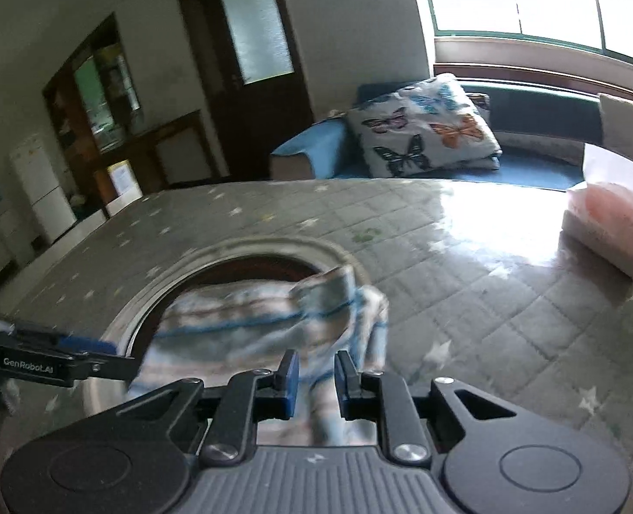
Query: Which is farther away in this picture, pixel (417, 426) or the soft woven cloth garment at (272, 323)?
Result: The soft woven cloth garment at (272, 323).
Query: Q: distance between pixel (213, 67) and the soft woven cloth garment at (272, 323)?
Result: 8.5 ft.
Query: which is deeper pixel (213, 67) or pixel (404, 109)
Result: Pixel (213, 67).
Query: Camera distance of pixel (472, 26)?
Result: 5.6 ft.
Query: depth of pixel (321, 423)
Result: 0.6 ft.
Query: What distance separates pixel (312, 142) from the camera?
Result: 4.4 ft.
